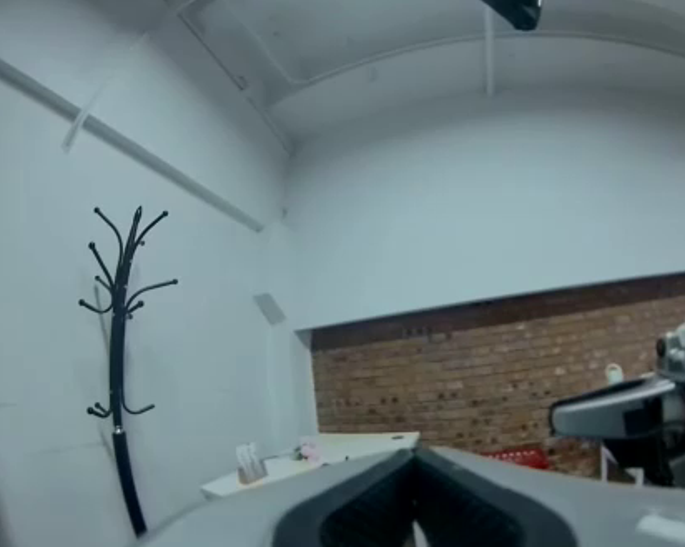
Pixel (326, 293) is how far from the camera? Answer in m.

around 1.53m

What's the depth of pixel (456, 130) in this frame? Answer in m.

around 1.49m

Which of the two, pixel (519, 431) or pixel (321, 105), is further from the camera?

pixel (321, 105)

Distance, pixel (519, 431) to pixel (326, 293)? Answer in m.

around 1.36m

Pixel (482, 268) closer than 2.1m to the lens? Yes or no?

yes

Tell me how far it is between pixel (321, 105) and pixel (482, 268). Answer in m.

around 1.62m

